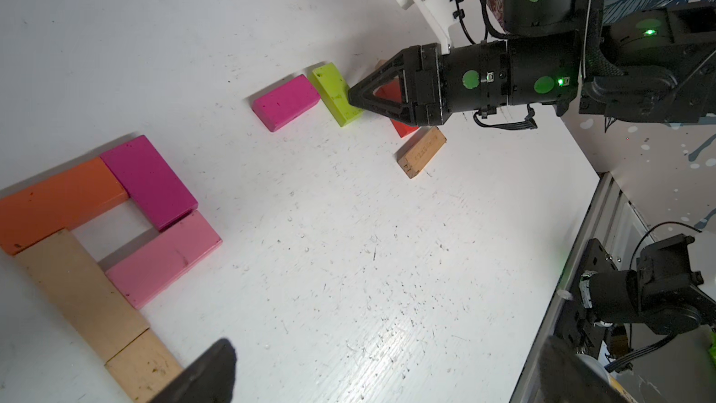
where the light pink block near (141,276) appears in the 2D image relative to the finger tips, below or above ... above
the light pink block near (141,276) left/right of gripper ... left
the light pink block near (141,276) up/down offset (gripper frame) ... 5.3 cm down
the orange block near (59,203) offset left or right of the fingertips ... 19.7 cm to the left
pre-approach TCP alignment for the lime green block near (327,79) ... 6.0 cm to the left and 2.6 cm up
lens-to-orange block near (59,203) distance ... 18.6 cm
